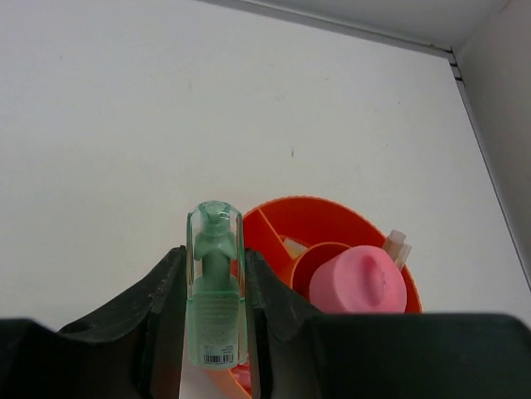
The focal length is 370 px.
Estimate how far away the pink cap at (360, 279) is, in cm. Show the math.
Physical span ≈ 4.5 cm
Endpoints: (311, 279), (403, 279)
Apparent span = 403 - 311 = 92 px
Distance = focal length × physical span / apparent span = 370 × 4.5 / 92 = 18.1 cm
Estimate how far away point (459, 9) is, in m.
0.55
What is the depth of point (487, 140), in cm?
54.7
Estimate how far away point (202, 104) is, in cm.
39.6
